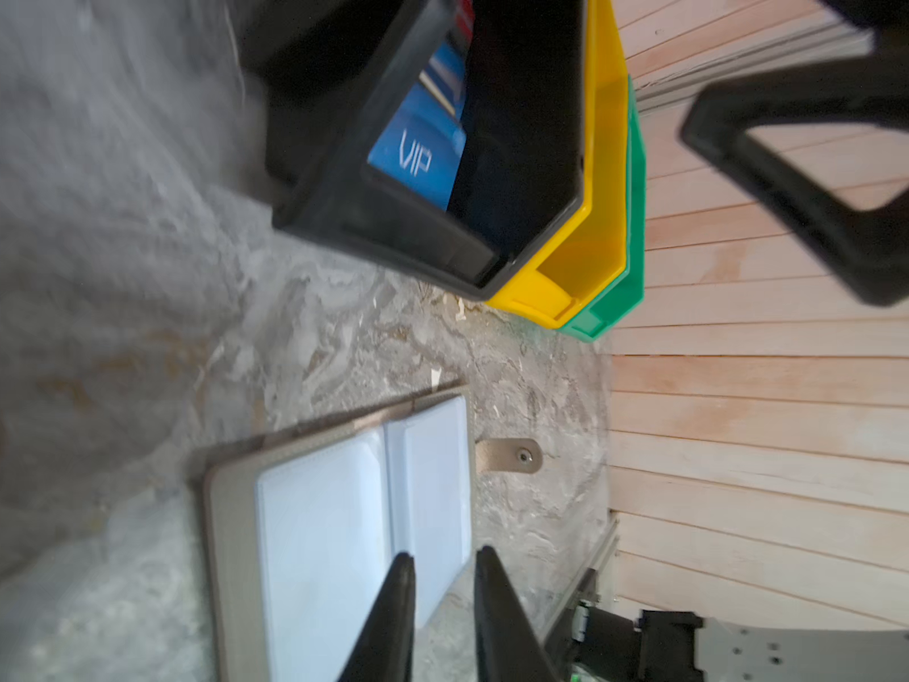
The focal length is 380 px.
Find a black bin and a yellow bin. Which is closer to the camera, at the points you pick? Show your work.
Black bin: pixel (339, 55), depth ≈ 10.8 cm
Yellow bin: pixel (578, 263), depth ≈ 29.0 cm
Compare the depths: 10.8 < 29.0
Closer to the camera: black bin
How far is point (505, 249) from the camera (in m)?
0.187
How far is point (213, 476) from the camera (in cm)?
11.3
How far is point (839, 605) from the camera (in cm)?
56.3
